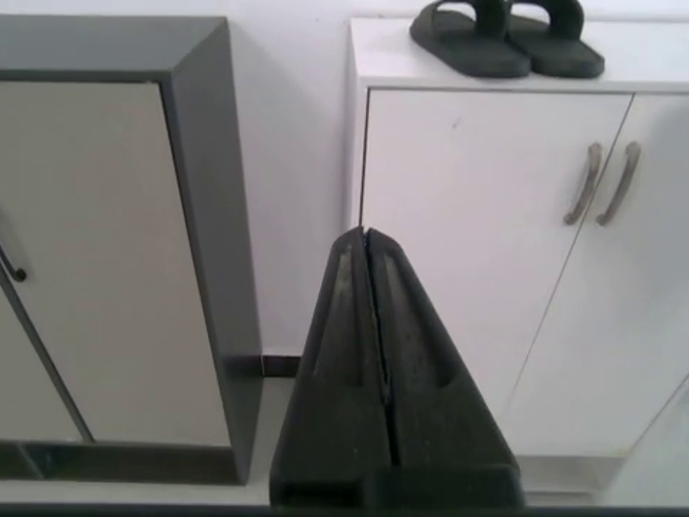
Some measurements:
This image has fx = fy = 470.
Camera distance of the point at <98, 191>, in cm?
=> The depth is 46.3 centimeters.
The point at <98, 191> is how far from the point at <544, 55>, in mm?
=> About 443 millimeters, straight-line.
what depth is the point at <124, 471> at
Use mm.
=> About 820 millimeters from the camera.
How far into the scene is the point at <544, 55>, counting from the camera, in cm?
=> 42.8 centimeters or so.
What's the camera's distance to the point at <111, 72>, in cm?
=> 40.1 centimeters.
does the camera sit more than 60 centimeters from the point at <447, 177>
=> no
